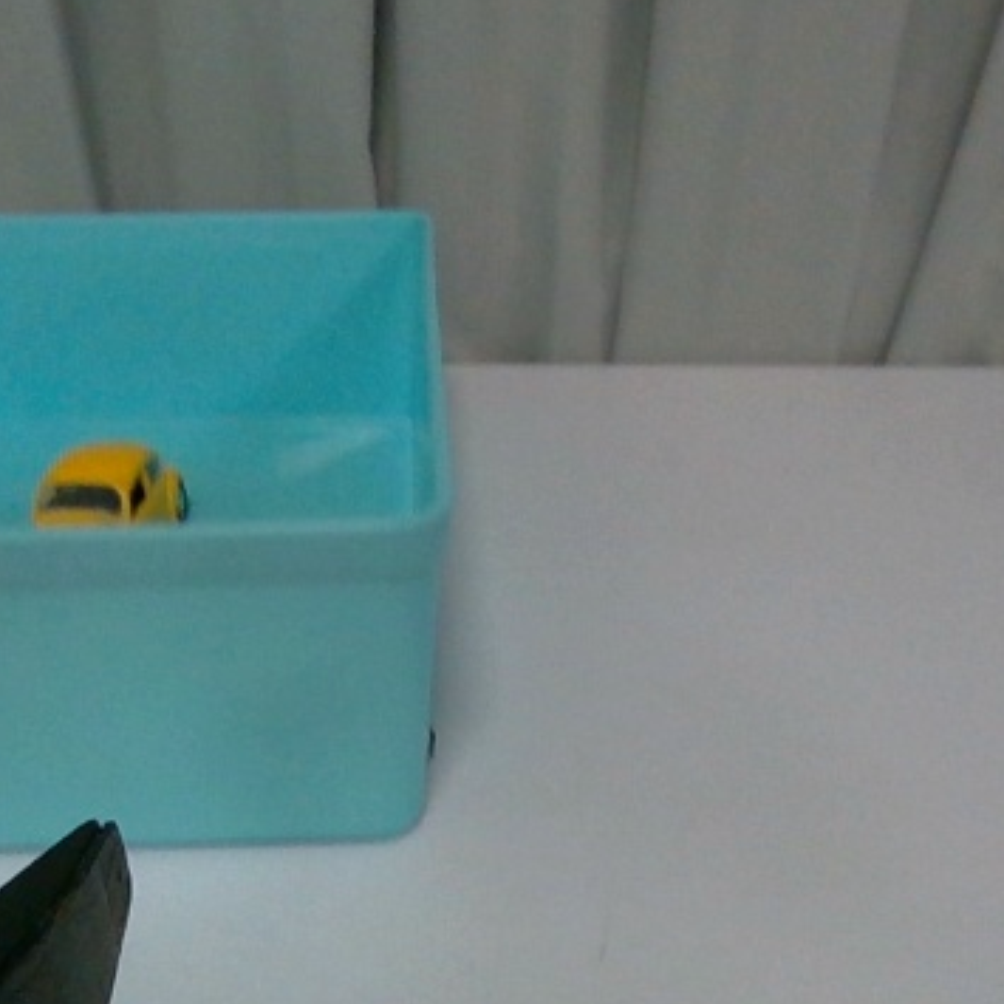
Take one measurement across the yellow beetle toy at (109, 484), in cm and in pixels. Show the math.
Real size ~ 6.1 cm
Endpoints: (36, 487), (181, 482)
Size in pixels = sqrt((181 - 36)**2 + (487 - 482)**2) = 145 px
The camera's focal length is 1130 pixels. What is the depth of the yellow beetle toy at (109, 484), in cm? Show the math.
Distance from the camera = focal length * real size / size in pixels = 1130 * 6.1 / 145 = 47.5 cm
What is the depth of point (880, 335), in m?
0.640
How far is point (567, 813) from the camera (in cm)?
34.8
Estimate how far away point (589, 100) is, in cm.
56.0
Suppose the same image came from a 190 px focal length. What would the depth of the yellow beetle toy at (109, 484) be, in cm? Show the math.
Distance from the camera = focal length * real size / size in pixels = 190 * 6.1 / 145 = 8.0 cm
